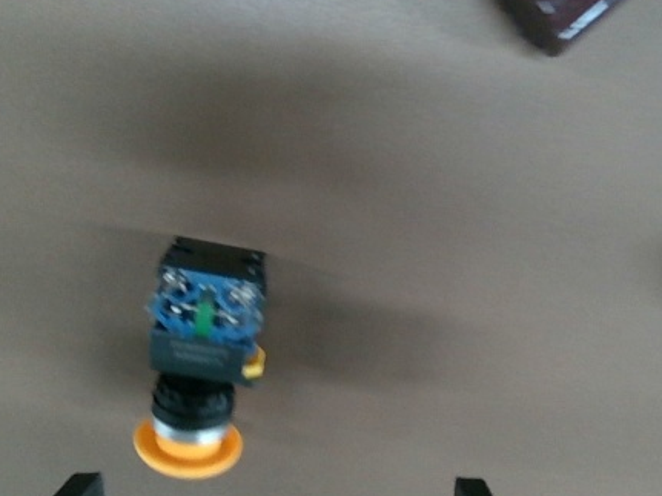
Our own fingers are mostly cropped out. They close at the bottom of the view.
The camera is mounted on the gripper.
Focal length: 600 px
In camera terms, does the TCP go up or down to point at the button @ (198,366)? Up, in the image.
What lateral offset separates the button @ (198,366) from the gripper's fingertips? Something like 3.0 centimeters left.
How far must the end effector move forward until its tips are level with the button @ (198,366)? I'd say 3.7 centimeters.
